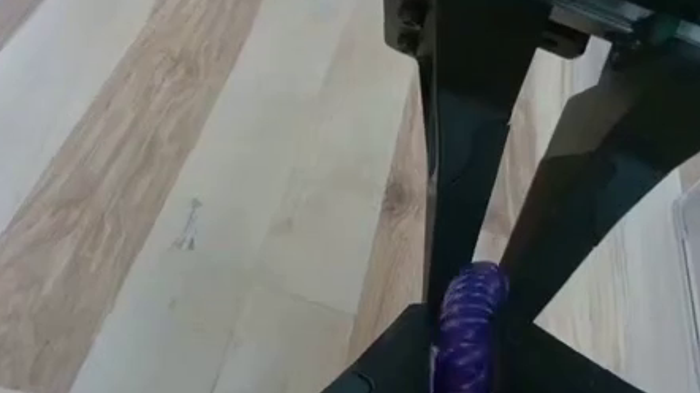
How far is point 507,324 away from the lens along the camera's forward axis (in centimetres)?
9.0

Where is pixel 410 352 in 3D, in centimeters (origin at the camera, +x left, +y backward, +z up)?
(-1.0, -7.8, -2.4)

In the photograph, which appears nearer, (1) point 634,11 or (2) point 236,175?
(1) point 634,11

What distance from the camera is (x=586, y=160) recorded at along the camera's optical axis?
10.0cm

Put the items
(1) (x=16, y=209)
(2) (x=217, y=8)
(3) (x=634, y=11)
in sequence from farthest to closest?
(2) (x=217, y=8)
(1) (x=16, y=209)
(3) (x=634, y=11)

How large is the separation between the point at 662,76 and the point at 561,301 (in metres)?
0.166

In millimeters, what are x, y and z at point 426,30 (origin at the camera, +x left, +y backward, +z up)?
(-16, -103, 33)

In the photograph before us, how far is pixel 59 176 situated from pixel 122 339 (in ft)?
0.242

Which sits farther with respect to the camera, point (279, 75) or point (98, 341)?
point (279, 75)

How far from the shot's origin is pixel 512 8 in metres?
0.089

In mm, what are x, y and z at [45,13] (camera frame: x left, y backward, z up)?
(139, -261, 84)

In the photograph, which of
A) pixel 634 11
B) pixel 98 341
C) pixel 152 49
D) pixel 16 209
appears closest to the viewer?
pixel 634 11

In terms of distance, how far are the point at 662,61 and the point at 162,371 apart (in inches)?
6.99

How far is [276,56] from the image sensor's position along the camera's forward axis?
0.277m

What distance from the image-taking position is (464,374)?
0.284 feet

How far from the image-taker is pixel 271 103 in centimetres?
25.9

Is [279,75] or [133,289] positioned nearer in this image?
[133,289]

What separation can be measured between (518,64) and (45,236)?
18.5 cm

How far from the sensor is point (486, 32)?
93mm

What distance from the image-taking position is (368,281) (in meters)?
0.218

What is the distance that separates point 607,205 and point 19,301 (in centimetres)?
19.2

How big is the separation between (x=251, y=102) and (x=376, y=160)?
6.6 centimetres

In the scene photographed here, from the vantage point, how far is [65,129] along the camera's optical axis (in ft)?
0.755
